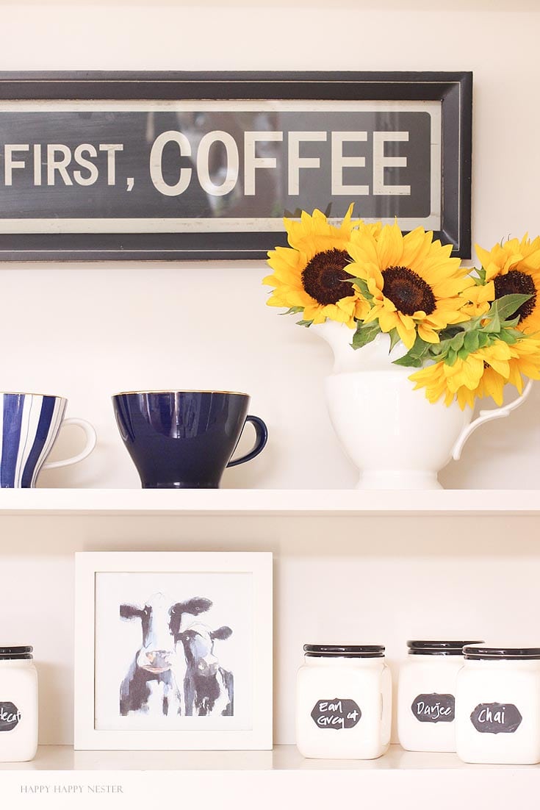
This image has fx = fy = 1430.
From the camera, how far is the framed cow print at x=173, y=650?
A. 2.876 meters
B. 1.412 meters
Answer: B
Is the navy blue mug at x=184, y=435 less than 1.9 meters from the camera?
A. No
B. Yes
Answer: B
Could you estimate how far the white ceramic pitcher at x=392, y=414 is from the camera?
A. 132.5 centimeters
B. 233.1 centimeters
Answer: A
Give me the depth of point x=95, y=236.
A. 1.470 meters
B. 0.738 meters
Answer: A
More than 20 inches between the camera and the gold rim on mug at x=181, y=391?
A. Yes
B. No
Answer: A
